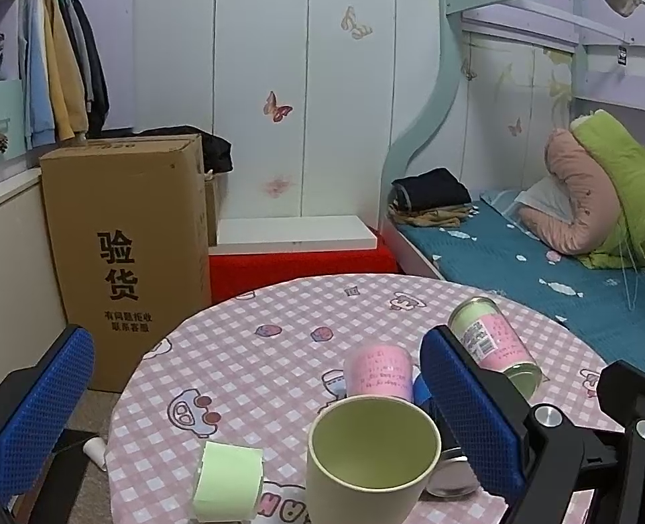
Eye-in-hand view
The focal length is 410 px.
* **farther from viewpoint the pink checked cloth @ (257, 365) vs the pale green cup @ (368, 472):** the pink checked cloth
* **pixel (105, 108) observed depth:** 1379 millimetres
* **the bed @ (593, 291) ↔ the cardboard box @ (130, 244) distance:** 1492 millimetres
* **the cardboard box @ (130, 244) depth:** 1066 millimetres
